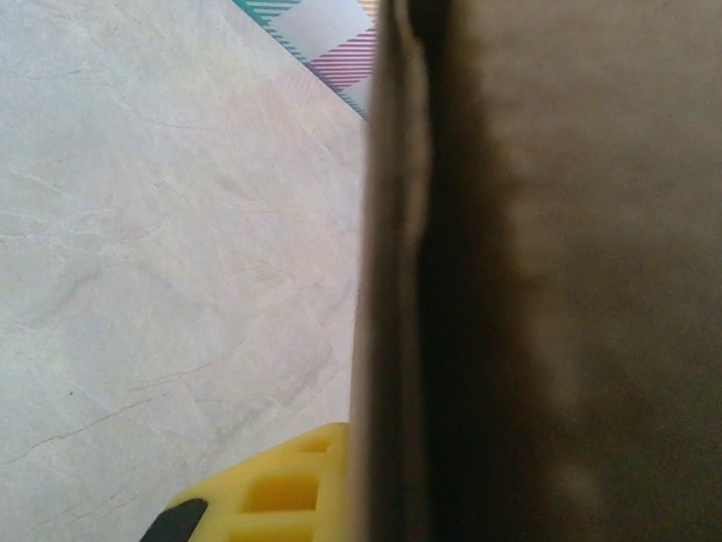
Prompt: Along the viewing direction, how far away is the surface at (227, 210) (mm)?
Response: Approximately 309mm.

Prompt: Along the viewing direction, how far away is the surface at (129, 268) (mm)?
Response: Approximately 224mm.

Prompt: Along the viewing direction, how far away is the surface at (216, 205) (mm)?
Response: Approximately 298mm.

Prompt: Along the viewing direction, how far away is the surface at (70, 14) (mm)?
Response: Approximately 231mm.

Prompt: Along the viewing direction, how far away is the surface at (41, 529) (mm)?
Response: Approximately 158mm.

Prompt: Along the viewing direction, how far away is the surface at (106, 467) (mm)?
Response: Approximately 186mm.

